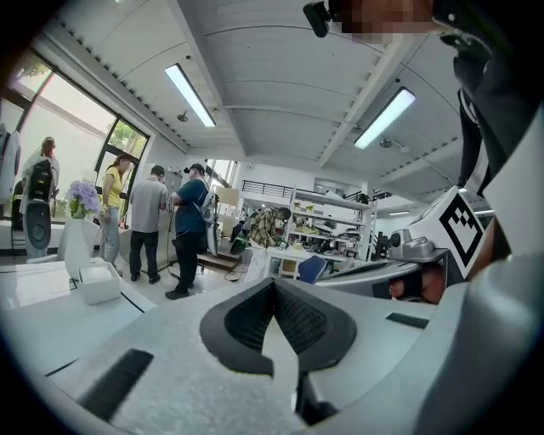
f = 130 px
Query: Camera distance of pixel (311, 136)? Round it. Don't use digits.
Result: two hundred twenty-four centimetres
Query: Range to pixel (291, 266)? Round it. Don't use digits.
Result: two hundred fifty-three centimetres
Query: Estimate the distance from the camera to pixel (368, 169). Round it. Don't use digits.
Result: two hundred eighty-three centimetres
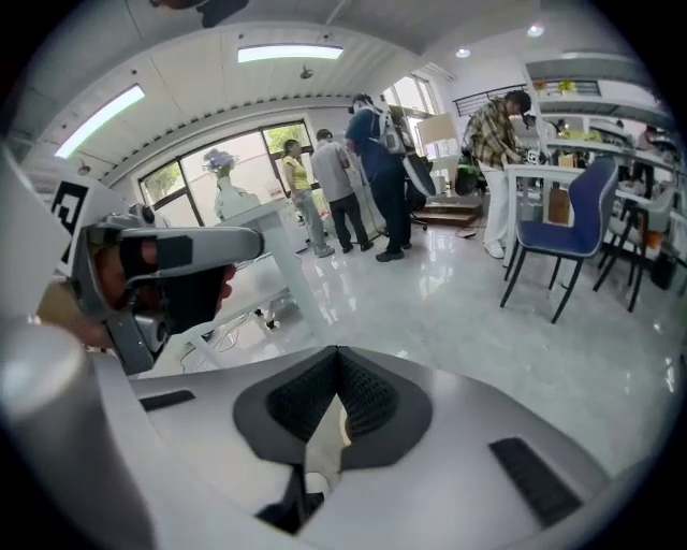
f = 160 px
Query: Camera distance of pixel (396, 250)? Round it. Don't use digits.
Result: one hundred sixty centimetres
Query: Range to pixel (349, 248)? Round it. Don't use digits.
Result: two hundred twenty centimetres
Query: Estimate the distance from the camera to pixel (233, 353). Round it. Don't use digits.
Result: one hundred two centimetres
